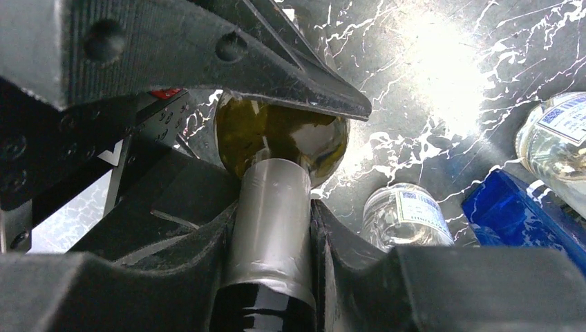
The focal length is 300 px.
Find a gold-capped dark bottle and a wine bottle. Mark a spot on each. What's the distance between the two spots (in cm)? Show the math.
Gold-capped dark bottle: at (265, 131), depth ≈ 13.1 cm
Wine bottle: at (281, 143), depth ≈ 13.1 cm
Gap in the image plane ≈ 0.9 cm
Depth gap = 13.1 - 13.1 = 0.0 cm
Total distance = √(gap in the image plane² + depth gap²) = √(0.9² + 0.0²) = 0.9 cm
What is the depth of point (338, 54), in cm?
31.1
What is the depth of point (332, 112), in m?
0.122
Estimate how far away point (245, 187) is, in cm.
12.0
